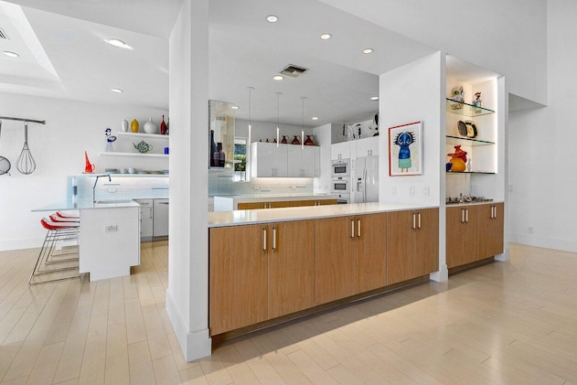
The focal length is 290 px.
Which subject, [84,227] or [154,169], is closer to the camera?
[84,227]

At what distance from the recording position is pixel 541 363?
1812 millimetres

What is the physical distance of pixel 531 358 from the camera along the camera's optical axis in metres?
1.86

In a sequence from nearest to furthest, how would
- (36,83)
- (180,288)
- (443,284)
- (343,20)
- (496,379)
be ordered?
(496,379)
(180,288)
(343,20)
(443,284)
(36,83)

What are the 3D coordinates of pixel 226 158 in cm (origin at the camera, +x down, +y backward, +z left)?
(-36, -303, 65)

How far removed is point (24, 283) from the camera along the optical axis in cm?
328

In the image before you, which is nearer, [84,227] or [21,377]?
[21,377]

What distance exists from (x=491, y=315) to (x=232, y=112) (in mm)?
3141

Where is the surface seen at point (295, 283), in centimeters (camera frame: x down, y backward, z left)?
(73, -230, -6)

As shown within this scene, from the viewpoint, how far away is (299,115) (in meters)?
6.65

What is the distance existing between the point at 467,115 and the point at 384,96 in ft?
4.83

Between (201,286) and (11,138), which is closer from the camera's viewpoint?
(201,286)

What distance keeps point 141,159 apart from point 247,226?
496 centimetres

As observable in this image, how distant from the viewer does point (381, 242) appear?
2.84 metres

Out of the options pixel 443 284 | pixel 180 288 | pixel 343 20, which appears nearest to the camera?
pixel 180 288

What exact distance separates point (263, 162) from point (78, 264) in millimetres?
4056

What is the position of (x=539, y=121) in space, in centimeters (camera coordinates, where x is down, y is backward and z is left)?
(-125, -504, -441)

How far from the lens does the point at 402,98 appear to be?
12.0ft

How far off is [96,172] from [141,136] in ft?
3.58

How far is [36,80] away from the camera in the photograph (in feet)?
15.5

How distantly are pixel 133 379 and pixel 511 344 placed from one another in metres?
2.50

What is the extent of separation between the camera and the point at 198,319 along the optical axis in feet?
6.28

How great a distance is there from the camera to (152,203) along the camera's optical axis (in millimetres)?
5793
